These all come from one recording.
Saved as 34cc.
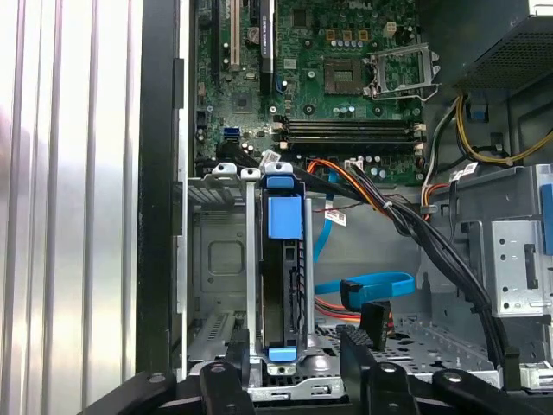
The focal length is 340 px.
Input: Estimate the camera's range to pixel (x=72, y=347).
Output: 34.9 cm
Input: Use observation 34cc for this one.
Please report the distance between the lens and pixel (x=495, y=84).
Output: 33.9 cm
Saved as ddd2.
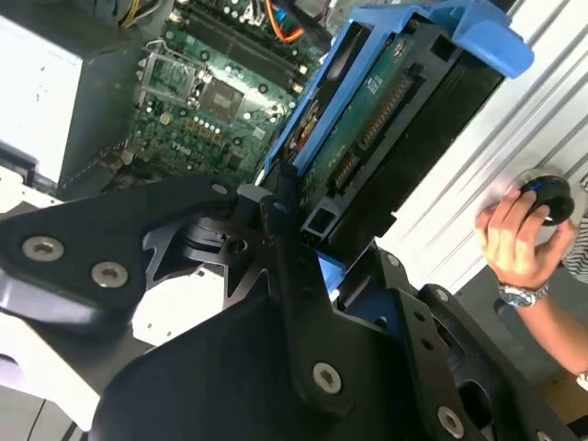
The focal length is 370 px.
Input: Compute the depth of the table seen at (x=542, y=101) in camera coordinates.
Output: 42.4 cm
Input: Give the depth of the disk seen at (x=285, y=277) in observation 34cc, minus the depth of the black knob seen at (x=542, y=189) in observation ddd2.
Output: -23.1 cm
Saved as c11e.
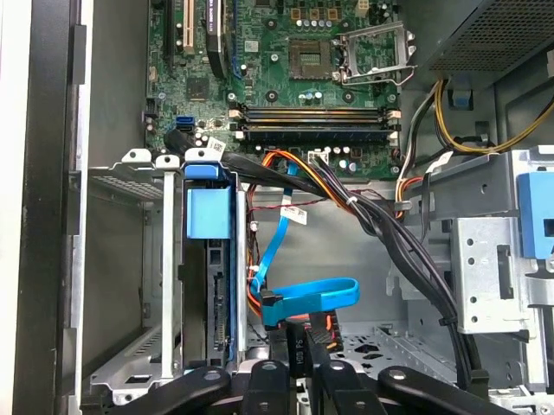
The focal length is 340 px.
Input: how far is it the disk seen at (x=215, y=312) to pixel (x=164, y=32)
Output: 28.0 cm
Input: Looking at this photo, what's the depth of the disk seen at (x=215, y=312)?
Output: 18.1 cm
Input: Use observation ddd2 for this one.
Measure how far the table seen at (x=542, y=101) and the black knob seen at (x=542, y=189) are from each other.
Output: 10.6 cm
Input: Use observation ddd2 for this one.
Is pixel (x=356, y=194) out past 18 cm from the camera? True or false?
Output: False
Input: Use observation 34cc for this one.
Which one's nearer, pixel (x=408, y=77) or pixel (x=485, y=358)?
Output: Pixel (x=485, y=358)
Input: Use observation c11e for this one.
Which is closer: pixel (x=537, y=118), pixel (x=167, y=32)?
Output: Pixel (x=537, y=118)
